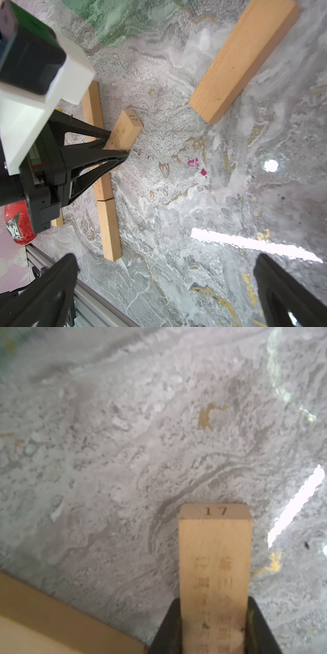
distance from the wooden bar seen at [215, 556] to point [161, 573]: 3.1 cm
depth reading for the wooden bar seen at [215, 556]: 7.3 cm
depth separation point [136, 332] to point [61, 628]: 2.7 cm
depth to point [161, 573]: 9.6 cm
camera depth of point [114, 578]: 10.1 cm
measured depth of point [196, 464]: 8.0 cm
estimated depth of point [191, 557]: 7.5 cm
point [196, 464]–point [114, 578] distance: 5.8 cm
